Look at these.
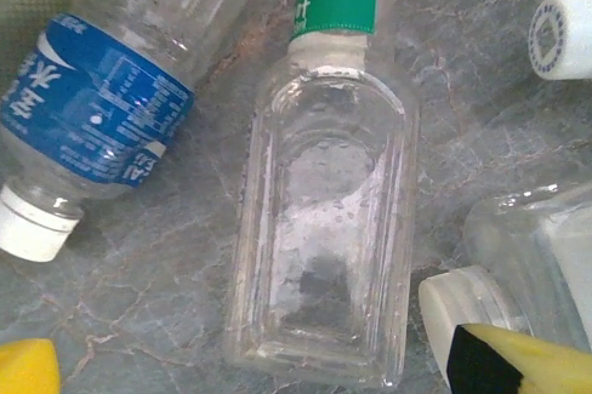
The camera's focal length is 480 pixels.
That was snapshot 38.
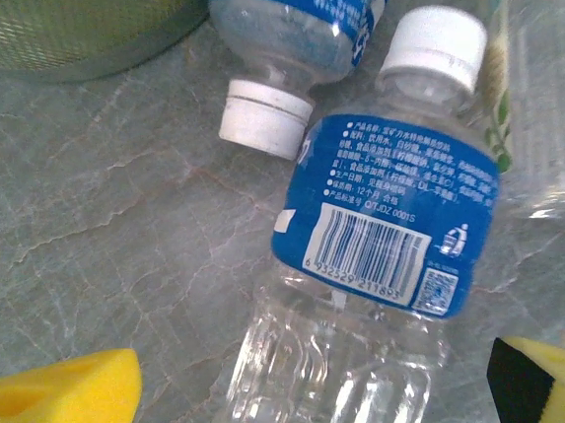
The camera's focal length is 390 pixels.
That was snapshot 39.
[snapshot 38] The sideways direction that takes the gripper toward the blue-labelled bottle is left.
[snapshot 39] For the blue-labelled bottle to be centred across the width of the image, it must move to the left.
